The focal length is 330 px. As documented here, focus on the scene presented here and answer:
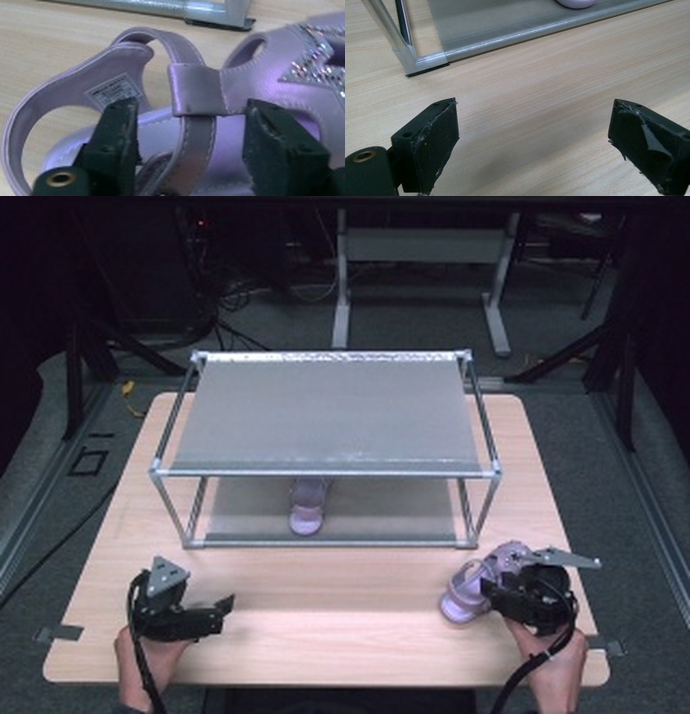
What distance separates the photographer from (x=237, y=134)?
132 mm

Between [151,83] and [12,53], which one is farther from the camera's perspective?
[12,53]

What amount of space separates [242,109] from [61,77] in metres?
0.063

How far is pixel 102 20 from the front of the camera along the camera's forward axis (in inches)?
8.22

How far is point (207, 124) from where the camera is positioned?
100mm

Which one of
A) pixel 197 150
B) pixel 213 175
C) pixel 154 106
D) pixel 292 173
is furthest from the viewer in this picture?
pixel 154 106

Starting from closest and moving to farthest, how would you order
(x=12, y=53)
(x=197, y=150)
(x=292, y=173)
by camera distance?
(x=292, y=173) → (x=197, y=150) → (x=12, y=53)

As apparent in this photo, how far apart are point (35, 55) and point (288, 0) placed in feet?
0.517

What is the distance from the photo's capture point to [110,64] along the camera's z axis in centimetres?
13.0

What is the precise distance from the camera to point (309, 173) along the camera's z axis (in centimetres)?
7.1

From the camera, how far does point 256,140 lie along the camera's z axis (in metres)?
0.086

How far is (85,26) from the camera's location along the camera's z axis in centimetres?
20.9

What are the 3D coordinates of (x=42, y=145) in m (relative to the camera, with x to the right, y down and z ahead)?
(-0.070, 0.026, 0.174)

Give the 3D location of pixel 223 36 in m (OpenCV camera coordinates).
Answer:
(0.029, -0.035, 0.189)

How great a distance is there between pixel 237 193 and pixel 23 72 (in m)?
0.146

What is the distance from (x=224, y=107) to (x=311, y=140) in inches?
1.28

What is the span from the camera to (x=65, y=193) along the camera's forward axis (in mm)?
64

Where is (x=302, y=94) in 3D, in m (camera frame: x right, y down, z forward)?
(0.044, -0.001, 0.113)

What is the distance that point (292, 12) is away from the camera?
191 millimetres

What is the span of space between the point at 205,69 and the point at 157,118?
49mm

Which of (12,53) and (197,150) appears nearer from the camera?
(197,150)

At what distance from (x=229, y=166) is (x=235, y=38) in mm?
86

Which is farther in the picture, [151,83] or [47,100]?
[151,83]
